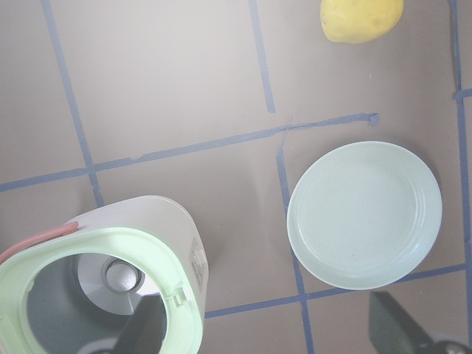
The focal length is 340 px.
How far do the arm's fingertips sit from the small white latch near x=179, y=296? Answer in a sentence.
The fingertips are 160 mm from the small white latch near x=179, y=296.
